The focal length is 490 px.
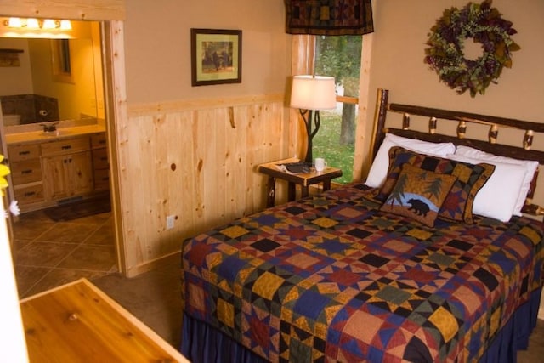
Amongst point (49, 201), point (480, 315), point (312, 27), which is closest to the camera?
point (480, 315)

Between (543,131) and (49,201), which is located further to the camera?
(49,201)

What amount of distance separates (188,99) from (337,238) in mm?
1774

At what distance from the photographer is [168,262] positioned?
4.03 m

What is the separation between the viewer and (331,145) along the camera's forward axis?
15.1 feet

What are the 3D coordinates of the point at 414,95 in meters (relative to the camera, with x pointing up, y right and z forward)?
(0.67, 1.12, 3.86)

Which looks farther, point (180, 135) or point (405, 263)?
point (180, 135)

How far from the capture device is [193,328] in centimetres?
274

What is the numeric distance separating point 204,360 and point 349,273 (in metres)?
0.98

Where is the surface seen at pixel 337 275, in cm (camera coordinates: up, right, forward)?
(-45, 31, 235)

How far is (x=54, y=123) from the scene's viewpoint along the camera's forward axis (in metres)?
5.37

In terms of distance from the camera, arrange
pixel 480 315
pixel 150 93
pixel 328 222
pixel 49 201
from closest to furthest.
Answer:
1. pixel 480 315
2. pixel 328 222
3. pixel 150 93
4. pixel 49 201

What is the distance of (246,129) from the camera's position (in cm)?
441

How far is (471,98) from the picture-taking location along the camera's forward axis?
3.54 metres

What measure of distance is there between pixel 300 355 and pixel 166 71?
93.2 inches

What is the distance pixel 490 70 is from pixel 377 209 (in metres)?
1.22

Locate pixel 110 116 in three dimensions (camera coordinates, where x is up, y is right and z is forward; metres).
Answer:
(0.46, -1.14, 3.45)

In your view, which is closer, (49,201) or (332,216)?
(332,216)

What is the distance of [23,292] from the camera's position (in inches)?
140

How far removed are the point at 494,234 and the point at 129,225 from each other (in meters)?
2.52

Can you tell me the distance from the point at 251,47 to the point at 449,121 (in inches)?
69.4

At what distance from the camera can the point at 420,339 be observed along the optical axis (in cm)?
194

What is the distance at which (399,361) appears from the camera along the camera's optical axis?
6.22ft
